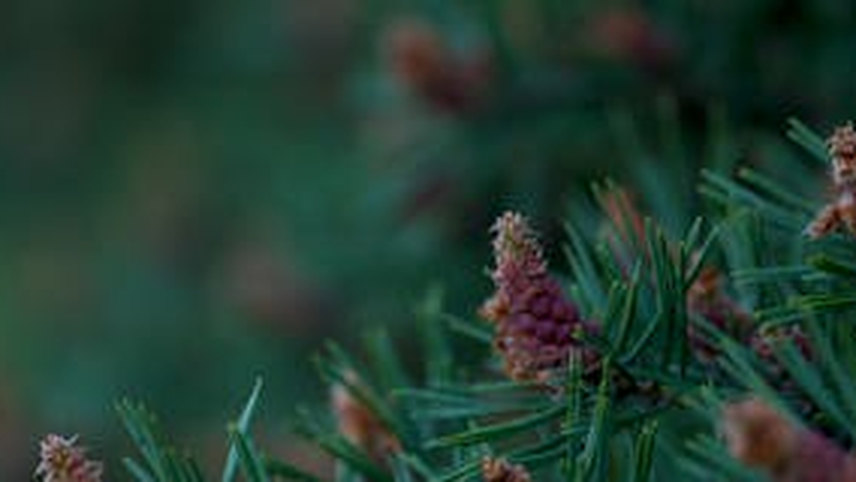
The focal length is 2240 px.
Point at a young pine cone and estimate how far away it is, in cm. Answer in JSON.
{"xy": [531, 308], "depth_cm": 37.8}
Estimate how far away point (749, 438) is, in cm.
31.9
